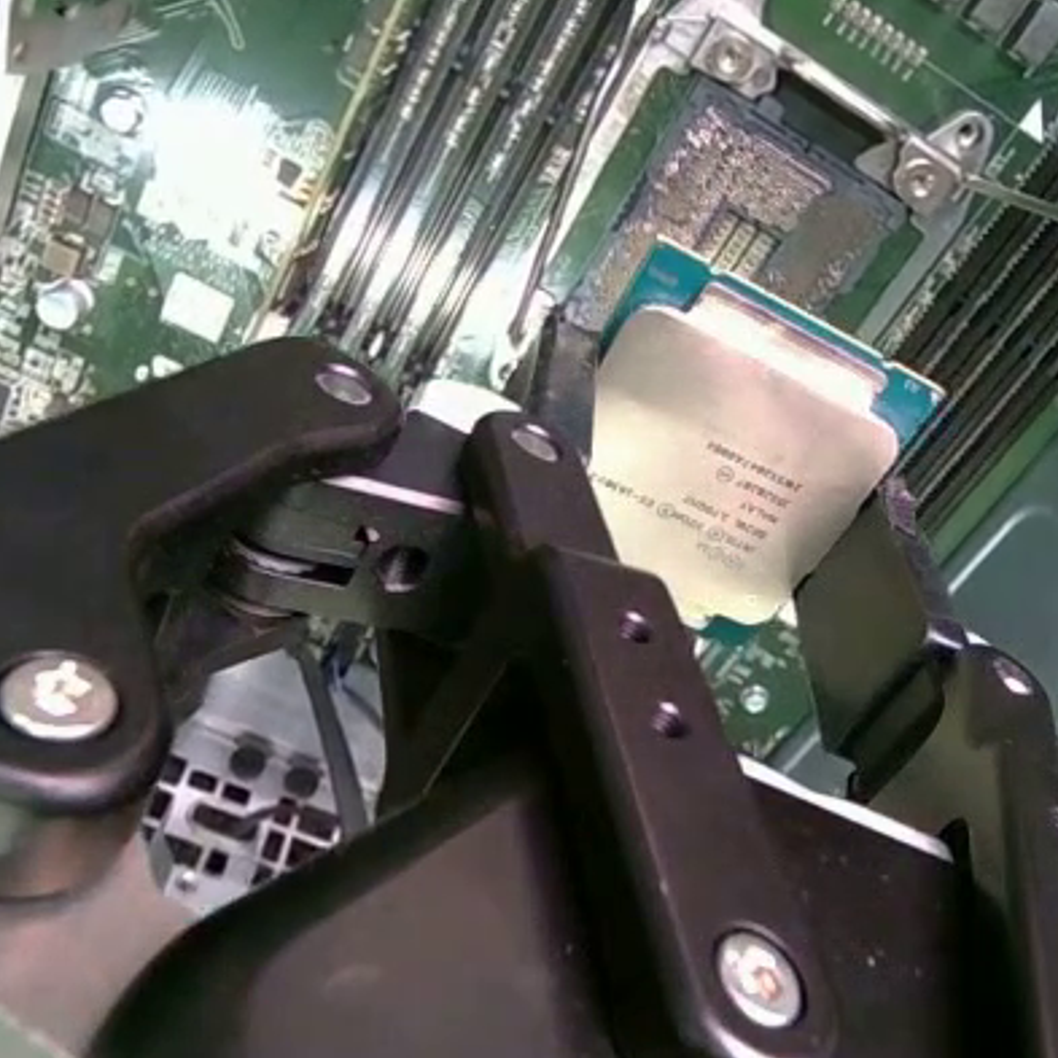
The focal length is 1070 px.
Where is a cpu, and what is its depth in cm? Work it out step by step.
Pixel: (749, 485)
Edge pixels: (592, 378), (848, 522)
Span in the image = sqrt((848 - 592)^2 + (522 - 378)^2) = 294 px
Physical span: about 4.3 cm
Depth = focal length * physical span / span in the image = 1070 * 4.3 / 294 = 15.6 cm
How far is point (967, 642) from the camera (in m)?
0.13
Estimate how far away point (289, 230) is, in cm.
22.4
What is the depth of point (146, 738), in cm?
6.2
